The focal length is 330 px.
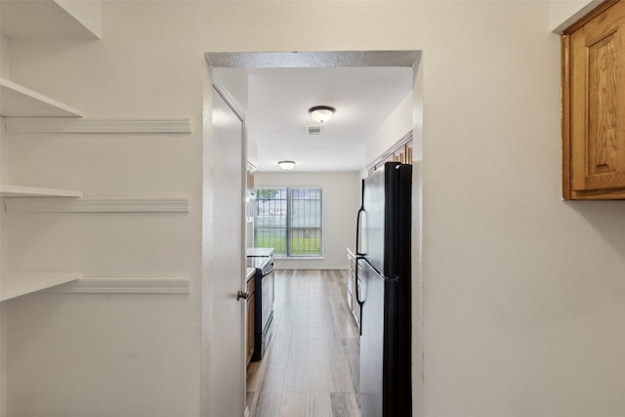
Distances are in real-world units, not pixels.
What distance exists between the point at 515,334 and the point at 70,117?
5.91 ft

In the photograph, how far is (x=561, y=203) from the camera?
120cm

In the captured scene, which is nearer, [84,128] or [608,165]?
[608,165]

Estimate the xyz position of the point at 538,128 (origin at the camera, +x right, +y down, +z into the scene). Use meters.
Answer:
(0.81, -0.29, 1.20)

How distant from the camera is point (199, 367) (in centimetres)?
122

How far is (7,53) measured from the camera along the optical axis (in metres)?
1.21

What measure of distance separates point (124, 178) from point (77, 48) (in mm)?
513

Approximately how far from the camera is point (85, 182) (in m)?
1.23

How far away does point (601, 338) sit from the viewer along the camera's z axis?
1.19m

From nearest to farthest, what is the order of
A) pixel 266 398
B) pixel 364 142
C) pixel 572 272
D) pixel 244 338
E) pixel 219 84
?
1. pixel 572 272
2. pixel 219 84
3. pixel 244 338
4. pixel 266 398
5. pixel 364 142

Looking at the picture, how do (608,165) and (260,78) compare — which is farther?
(260,78)

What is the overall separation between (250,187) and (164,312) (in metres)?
3.30

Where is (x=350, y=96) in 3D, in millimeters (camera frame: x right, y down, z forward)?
(322, -961, 2846)

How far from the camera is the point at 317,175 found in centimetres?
829

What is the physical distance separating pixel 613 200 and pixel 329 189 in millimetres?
7129

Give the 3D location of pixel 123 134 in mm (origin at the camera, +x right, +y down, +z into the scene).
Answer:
(-700, -275, 1231)

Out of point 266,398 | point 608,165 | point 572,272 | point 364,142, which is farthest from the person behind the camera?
point 364,142

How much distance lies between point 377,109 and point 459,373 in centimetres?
257

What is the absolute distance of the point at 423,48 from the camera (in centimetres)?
120

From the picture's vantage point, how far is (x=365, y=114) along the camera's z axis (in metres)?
3.41

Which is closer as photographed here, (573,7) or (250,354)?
(573,7)

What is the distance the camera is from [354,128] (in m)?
4.00

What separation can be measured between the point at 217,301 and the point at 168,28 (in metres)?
1.13
